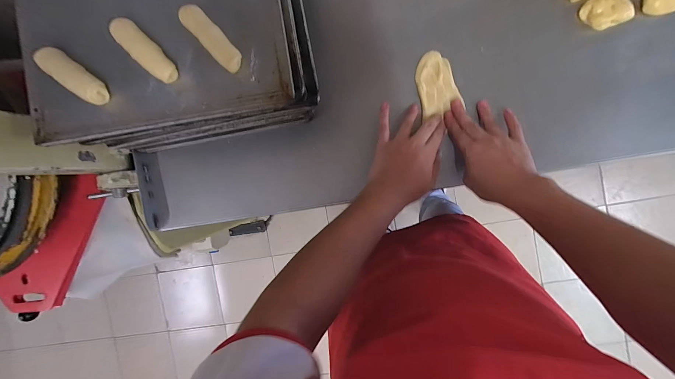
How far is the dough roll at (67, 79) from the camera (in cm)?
35.2
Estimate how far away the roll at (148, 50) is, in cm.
34.4
